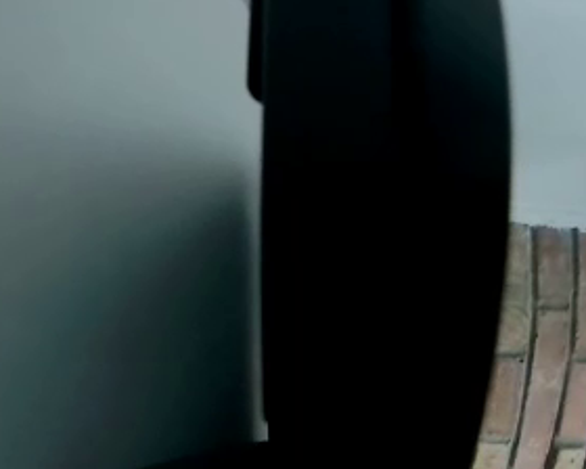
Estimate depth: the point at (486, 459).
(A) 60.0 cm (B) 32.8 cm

(B) 32.8 cm

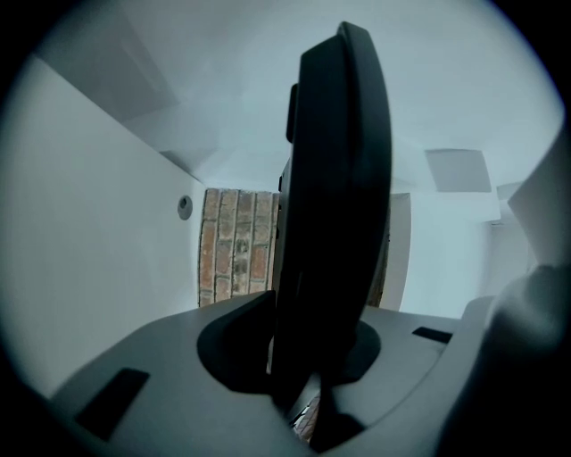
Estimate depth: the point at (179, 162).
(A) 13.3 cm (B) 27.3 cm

(B) 27.3 cm

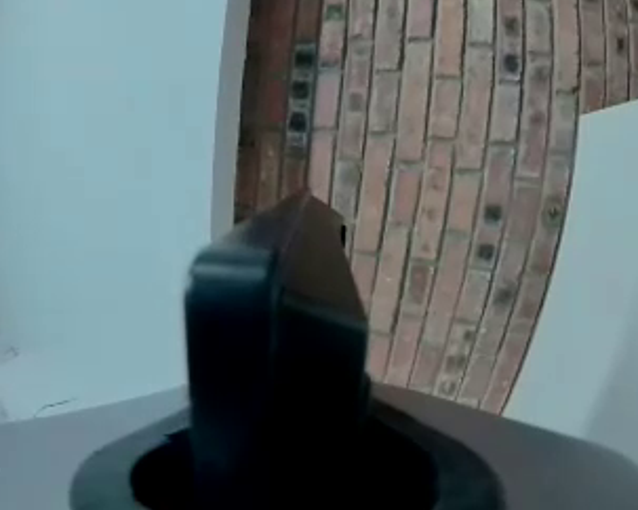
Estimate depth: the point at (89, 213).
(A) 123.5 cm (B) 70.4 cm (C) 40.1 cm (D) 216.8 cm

(C) 40.1 cm

